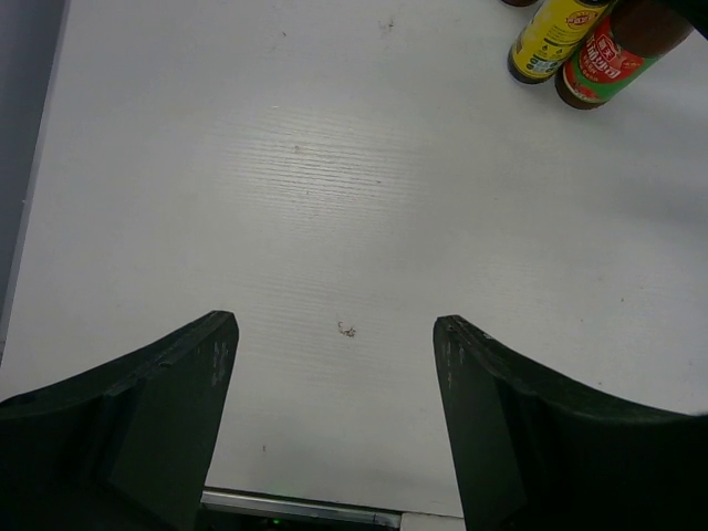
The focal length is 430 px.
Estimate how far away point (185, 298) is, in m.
0.36
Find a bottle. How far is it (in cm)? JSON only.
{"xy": [639, 30], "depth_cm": 27.5}
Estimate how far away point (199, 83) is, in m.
0.37
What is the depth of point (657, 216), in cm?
36.5
